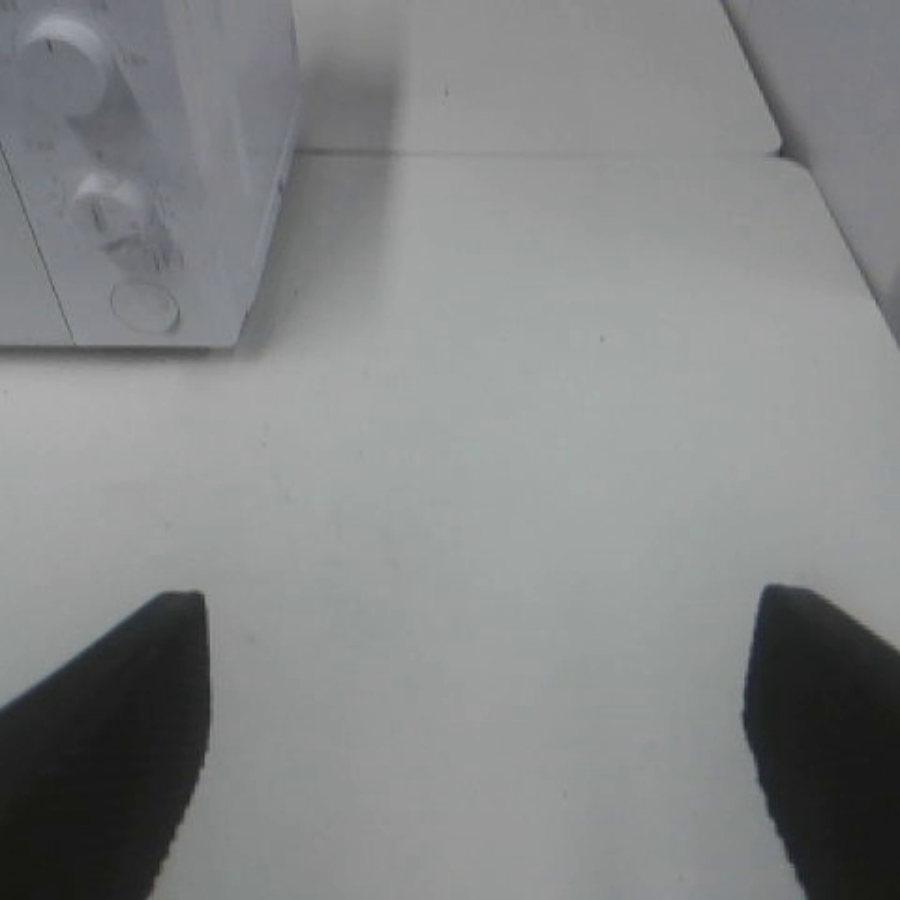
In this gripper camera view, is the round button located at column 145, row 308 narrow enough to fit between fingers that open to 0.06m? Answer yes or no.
yes
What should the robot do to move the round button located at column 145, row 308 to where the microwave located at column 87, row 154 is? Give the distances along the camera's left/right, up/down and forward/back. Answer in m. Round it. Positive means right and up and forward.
(+0.00, +0.07, -0.07)
